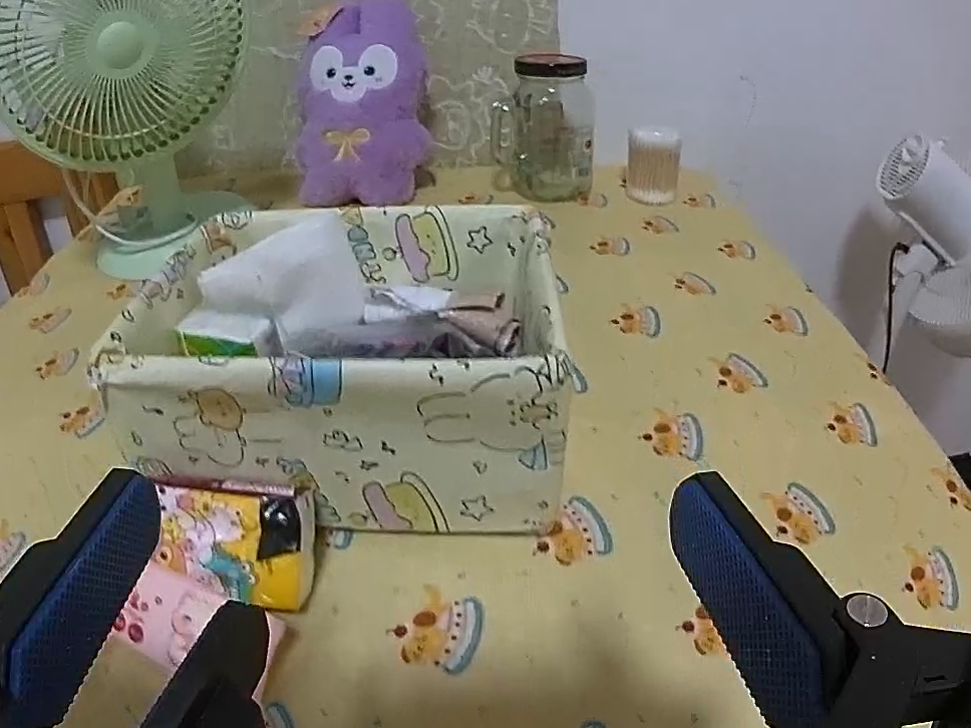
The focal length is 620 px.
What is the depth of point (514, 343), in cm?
29.8
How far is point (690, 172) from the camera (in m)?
0.667
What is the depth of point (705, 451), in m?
0.295
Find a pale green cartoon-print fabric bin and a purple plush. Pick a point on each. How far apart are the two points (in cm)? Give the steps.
Pale green cartoon-print fabric bin: pixel (398, 443), depth ≈ 23.6 cm
Purple plush: pixel (365, 67), depth ≈ 58.3 cm
Gap across the image ≈ 28.9 cm
Depth gap = 58.3 − 23.6 = 34.7 cm
Total distance = √(gap across the image² + depth gap²) = √(28.9² + 34.7²) = 45.2 cm
